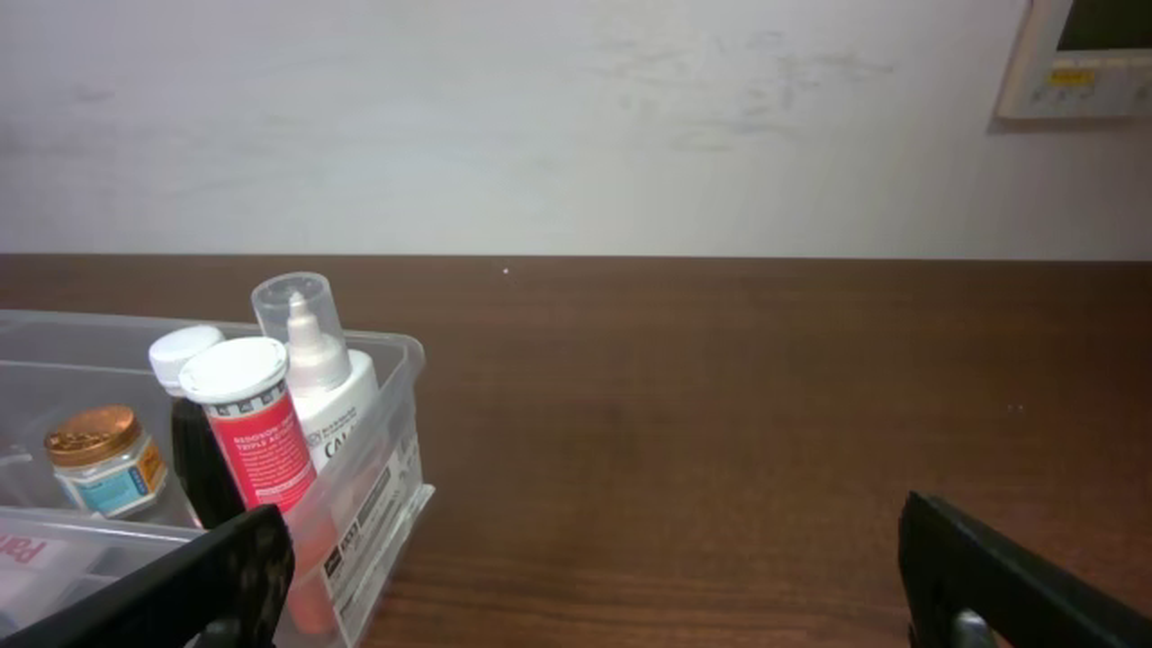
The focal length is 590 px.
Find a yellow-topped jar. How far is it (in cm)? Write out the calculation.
Location: (101, 449)
Endpoints: (82, 412), (132, 512)
Apparent span = √((132 − 82)² + (512 − 412)²) = 112 px
Real span ≈ 6.1 cm
Depth = focal length × real span ÷ apparent span = 590 × 6.1 ÷ 112 = 32.1 cm
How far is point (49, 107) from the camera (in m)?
0.597
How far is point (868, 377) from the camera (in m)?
0.422
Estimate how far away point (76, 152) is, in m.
0.617
